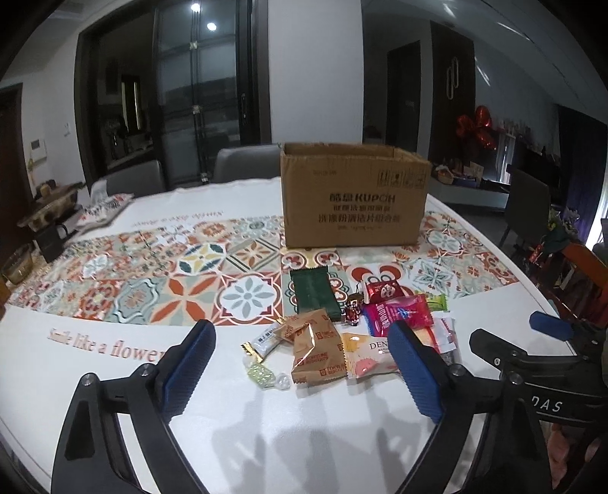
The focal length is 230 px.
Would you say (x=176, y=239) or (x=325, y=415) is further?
(x=176, y=239)

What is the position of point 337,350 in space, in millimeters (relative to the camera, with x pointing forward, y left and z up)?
(199, -33, -83)

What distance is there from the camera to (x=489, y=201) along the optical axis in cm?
207.8

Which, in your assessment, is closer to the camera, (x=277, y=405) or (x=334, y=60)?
(x=277, y=405)

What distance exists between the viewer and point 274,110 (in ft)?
3.982

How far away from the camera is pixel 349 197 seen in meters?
0.328

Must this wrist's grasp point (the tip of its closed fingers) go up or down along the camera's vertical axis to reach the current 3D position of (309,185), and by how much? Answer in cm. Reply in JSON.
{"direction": "up", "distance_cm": 13.7}

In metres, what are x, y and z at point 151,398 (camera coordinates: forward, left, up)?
(0.055, 0.049, -0.046)

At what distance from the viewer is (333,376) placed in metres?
0.191

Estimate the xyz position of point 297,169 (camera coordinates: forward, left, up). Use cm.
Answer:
(30.0, 0.5, 12.0)

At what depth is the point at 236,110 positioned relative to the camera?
1264 millimetres

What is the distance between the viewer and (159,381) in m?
0.063

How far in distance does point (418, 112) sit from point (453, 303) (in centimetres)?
288.2

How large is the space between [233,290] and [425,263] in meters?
0.300

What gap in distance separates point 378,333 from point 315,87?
57.20 inches

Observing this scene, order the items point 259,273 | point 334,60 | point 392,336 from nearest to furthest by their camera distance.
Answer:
point 392,336 → point 259,273 → point 334,60

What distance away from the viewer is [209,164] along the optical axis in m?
1.471

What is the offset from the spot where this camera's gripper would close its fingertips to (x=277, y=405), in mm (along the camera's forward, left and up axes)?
(49, 21, -97)

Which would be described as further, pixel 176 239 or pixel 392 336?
pixel 176 239

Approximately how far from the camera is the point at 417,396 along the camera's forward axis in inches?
2.93

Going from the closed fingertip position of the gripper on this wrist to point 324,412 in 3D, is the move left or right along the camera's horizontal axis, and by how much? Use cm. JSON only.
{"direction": "right", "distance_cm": 2.1}

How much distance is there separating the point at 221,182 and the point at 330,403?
29.57 inches

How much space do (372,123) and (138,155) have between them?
3.427m

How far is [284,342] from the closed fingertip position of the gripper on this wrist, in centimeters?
12.1

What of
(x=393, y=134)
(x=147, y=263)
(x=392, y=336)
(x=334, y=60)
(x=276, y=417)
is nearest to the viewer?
(x=392, y=336)

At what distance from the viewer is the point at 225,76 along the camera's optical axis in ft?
3.654

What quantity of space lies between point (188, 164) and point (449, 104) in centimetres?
263.7
